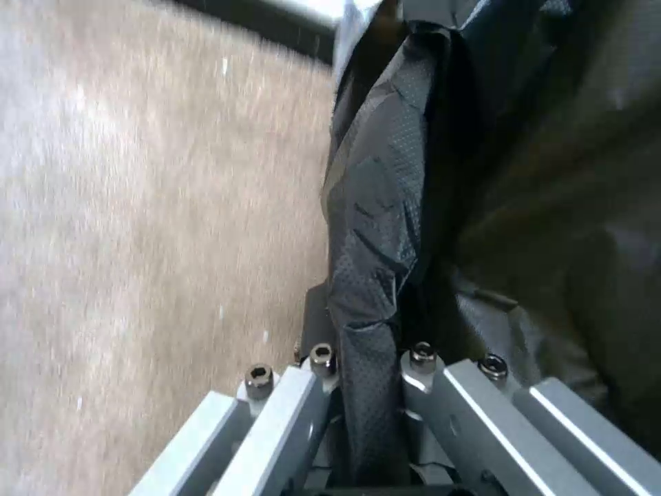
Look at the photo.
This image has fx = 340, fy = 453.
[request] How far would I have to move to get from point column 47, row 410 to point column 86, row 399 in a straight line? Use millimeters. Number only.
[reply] 29
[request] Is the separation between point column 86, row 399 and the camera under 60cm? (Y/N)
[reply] Y
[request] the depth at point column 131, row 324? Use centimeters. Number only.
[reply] 31.2
